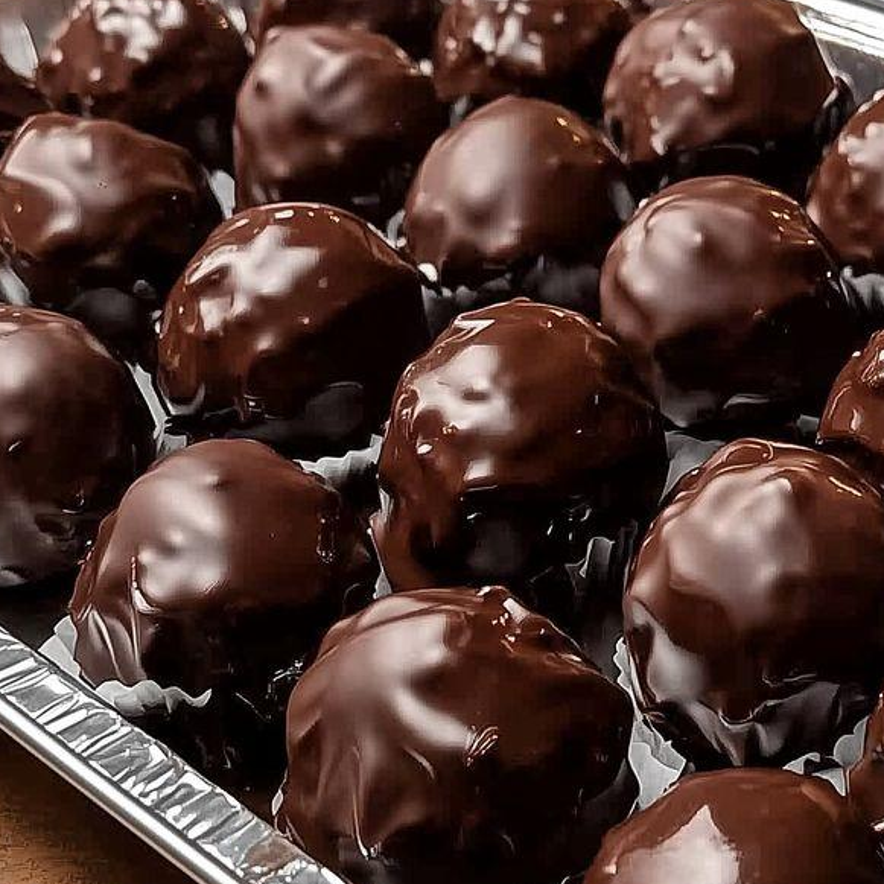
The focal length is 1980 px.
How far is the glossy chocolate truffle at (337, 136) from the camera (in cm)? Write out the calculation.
Edge pixels: (233, 124), (443, 124)
Real size ≈ 3.6 cm
Apparent size = 443 - 233 = 210 px
Distance from the camera = focal length × real size / apparent size = 1980 × 3.6 / 210 = 33.9 cm
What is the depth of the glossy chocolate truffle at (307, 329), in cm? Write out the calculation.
Edge pixels: (156, 334), (429, 333)
Real size ≈ 4.0 cm
Apparent size = √((429 - 156)² + (334 - 333)²) = 273 px
Distance from the camera = focal length × real size / apparent size = 1980 × 4.0 / 273 = 29.0 cm
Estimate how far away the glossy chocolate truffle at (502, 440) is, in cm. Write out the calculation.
Edge pixels: (549, 305), (549, 615)
Real size ≈ 4.1 cm
Apparent size = 615 - 305 = 310 px
Distance from the camera = focal length × real size / apparent size = 1980 × 4.1 / 310 = 26.2 cm
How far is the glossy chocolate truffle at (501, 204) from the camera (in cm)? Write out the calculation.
Edge pixels: (404, 204), (632, 204)
Real size ≈ 3.6 cm
Apparent size = 632 - 404 = 228 px
Distance from the camera = focal length × real size / apparent size = 1980 × 3.6 / 228 = 31.3 cm
